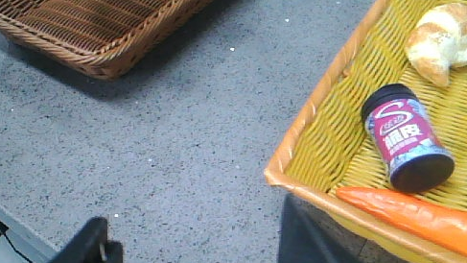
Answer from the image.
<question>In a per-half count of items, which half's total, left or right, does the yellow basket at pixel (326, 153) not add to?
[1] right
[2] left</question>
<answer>[2]</answer>
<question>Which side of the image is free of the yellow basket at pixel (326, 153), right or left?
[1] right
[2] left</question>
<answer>[2]</answer>
